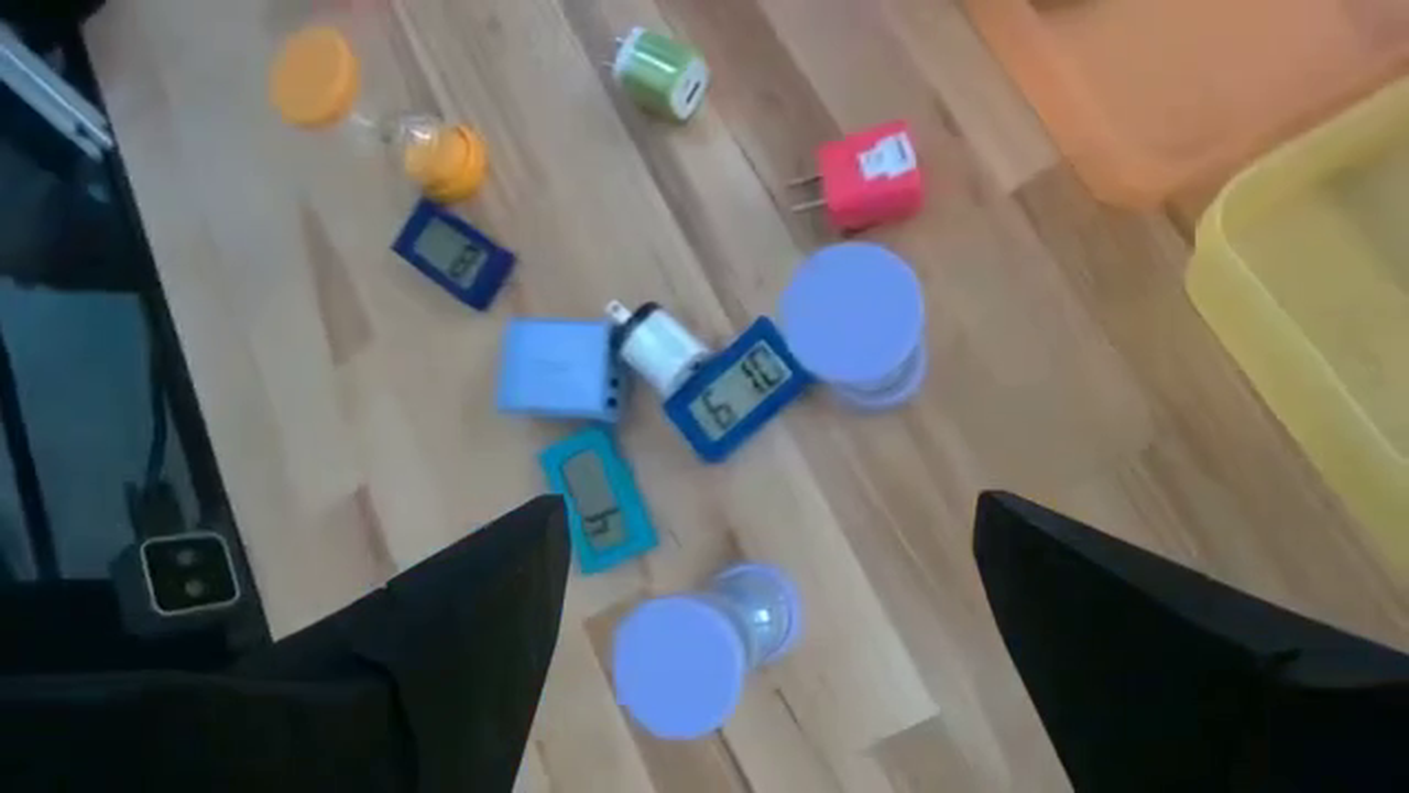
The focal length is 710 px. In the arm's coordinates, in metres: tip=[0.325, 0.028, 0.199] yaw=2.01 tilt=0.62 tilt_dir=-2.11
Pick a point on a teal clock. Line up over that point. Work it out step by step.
Teal clock: at (584, 465)
Going straight down, the gripper lands at: (924, 507)
Offset right in the picture: about -0.152 m
Offset up in the picture: about 0.018 m
Picture right, in the arm's axes = (cos(yaw), sin(yaw)) = (cos(2.01), sin(2.01)) = (-0.425, 0.905)
Picture up, in the arm's axes = (-sin(yaw), cos(yaw)) = (-0.905, -0.425)
Move = offset right * picture right + offset up * picture up = -0.152 * (-0.425, 0.905) + 0.018 * (-0.905, -0.425) = (0.048, -0.145) m
New position = tip + move = (0.325, 0.028) + (0.048, -0.145) = (0.373, -0.117) m
Distance to move = sqrt(0.048^2 + (-0.145)^2) = 0.153 m
Lined up to begin with (within 0.02 m)? 0.153 >= 0.02, so no
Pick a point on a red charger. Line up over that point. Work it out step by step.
Red charger: at (868, 166)
Going straight down, the gripper lands at: (924, 507)
Offset right in the picture: about -0.013 m
Offset up in the picture: about 0.137 m
Picture right, in the arm's axes = (cos(yaw), sin(yaw)) = (cos(2.01), sin(2.01)) = (-0.425, 0.905)
Picture up, in the arm's axes = (-sin(yaw), cos(yaw)) = (-0.905, -0.425)
Move = offset right * picture right + offset up * picture up = -0.013 * (-0.425, 0.905) + 0.137 * (-0.905, -0.425) = (-0.118, -0.070) m
New position = tip + move = (0.325, 0.028) + (-0.118, -0.070) = (0.207, -0.042) m
Distance to move = sqrt((-0.118)^2 + (-0.070)^2) = 0.137 m
Lined up to begin with (within 0.02 m)? 0.137 >= 0.02, so no
